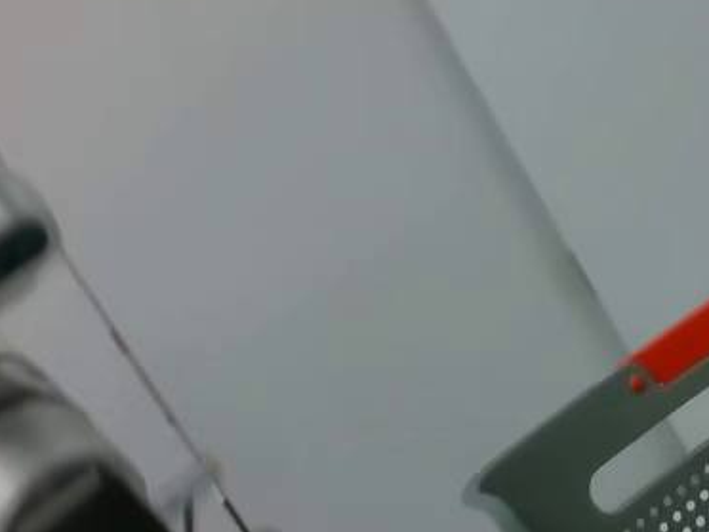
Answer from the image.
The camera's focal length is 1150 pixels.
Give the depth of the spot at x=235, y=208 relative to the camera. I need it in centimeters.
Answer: Roughly 86.8 centimeters
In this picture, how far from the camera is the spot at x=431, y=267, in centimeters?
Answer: Roughly 89.8 centimeters
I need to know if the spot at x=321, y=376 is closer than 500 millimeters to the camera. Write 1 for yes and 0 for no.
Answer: 0
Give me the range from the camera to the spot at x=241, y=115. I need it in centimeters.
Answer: Roughly 87.8 centimeters
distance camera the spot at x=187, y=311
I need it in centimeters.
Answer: Roughly 84.8 centimeters
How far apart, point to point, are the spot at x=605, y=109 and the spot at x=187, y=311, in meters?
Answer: Roughly 0.332 meters
